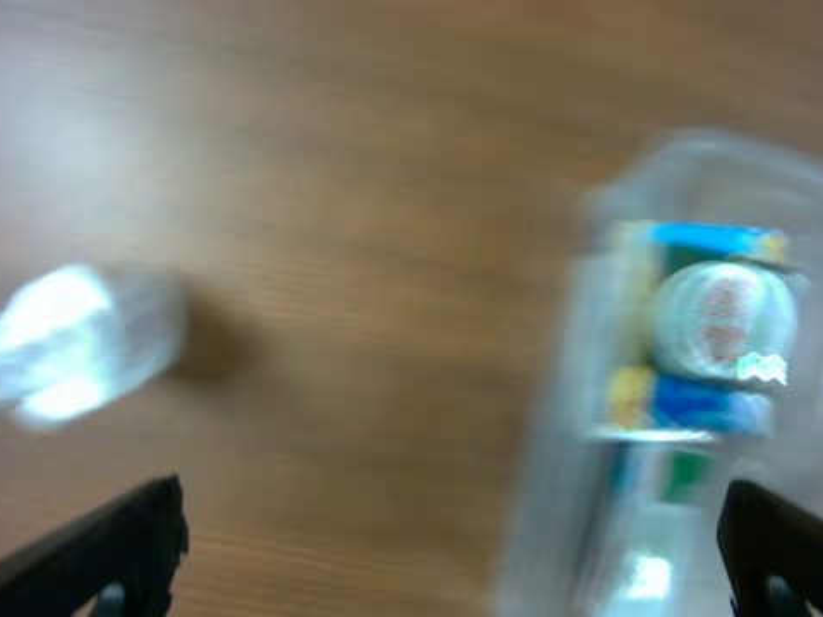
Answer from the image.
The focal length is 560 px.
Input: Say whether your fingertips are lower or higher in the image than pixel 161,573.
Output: higher
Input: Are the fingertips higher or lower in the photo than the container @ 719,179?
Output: lower
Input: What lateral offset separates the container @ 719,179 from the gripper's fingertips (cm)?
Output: right: 17.5 cm
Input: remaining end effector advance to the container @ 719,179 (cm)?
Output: 30.3 cm
